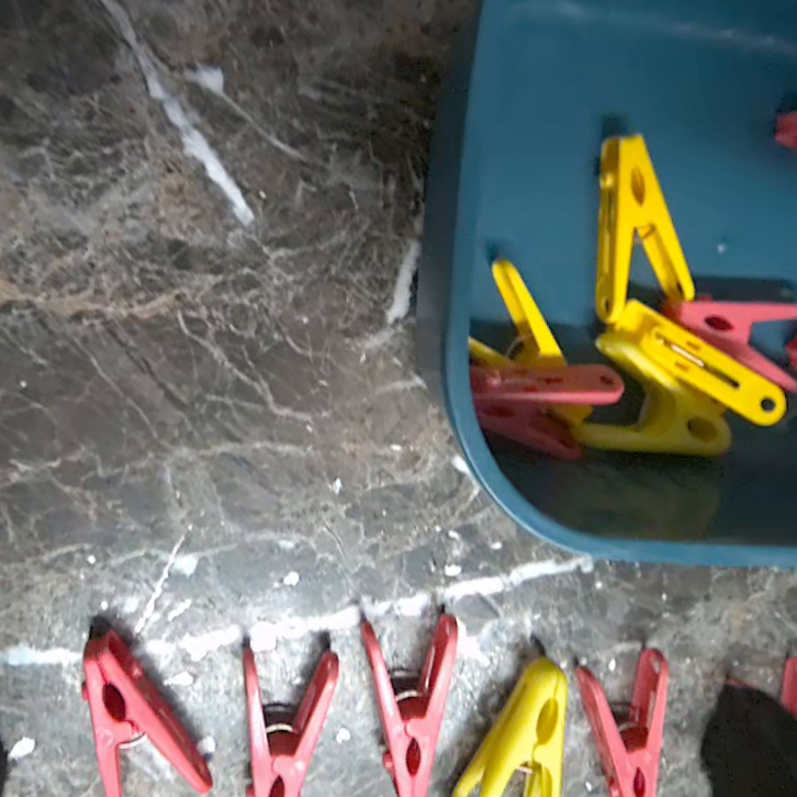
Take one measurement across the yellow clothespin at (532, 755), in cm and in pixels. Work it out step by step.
True span ≈ 2.9 cm
Opposite edges: (477, 752), (564, 758)
Span in pixels = √((564 − 477)² + (758 − 752)²) = 87 px
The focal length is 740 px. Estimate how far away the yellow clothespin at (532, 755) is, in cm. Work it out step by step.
Depth = focal length × true span / span in pixels = 740 × 2.9 / 87 = 24.7 cm
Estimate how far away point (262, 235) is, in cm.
23.0
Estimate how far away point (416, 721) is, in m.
0.236
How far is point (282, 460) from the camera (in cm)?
23.5
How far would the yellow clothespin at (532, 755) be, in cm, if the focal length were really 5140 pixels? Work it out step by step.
Depth = focal length × true span / span in pixels = 5140 × 2.9 / 87 = 171.3 cm
